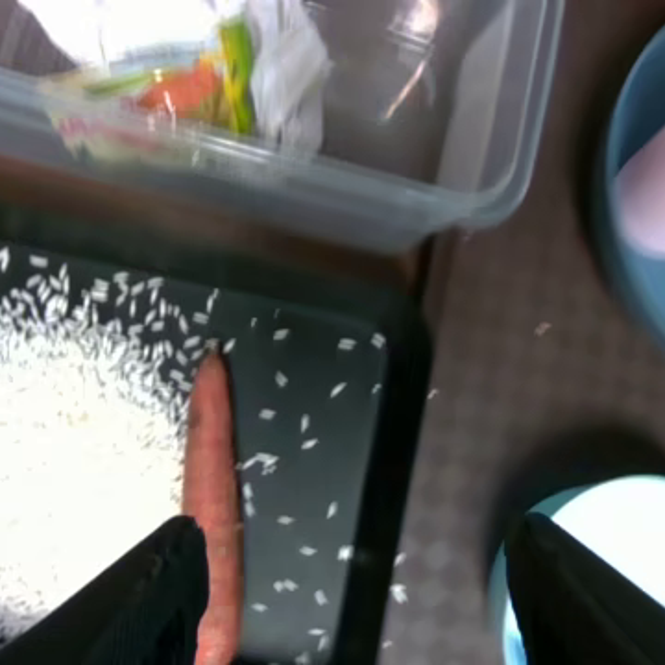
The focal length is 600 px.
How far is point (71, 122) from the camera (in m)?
0.19
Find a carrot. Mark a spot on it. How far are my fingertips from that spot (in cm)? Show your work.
Where the fingertips would meet: at (345, 546), depth: about 9.5 cm
Carrot: at (209, 471), depth: about 24.5 cm
Ahead = object depth - fingertip depth = 24.5 - 9.5 = 15.0 cm
Right of the fingertips: about -5.7 cm
Down from the fingertips: about 2.3 cm
Distance = sqrt(ahead^2 + right^2 + down^2) = sqrt(15.0^2 + (-5.7)^2 + 2.3^2) = 16.2 cm
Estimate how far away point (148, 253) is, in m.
0.26
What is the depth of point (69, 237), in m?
0.26
